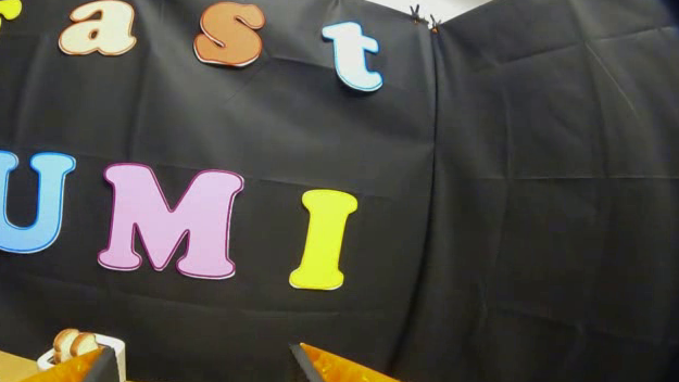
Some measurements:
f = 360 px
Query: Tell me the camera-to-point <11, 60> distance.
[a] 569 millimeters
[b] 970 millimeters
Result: [a] 569 millimeters
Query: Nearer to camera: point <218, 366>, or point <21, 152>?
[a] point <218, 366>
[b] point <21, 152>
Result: [b] point <21, 152>
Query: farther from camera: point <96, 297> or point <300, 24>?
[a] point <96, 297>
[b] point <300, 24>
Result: [b] point <300, 24>
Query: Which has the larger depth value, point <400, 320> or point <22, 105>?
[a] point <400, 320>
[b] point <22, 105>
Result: [a] point <400, 320>
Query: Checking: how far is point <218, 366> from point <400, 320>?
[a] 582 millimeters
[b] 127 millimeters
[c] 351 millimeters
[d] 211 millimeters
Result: [a] 582 millimeters
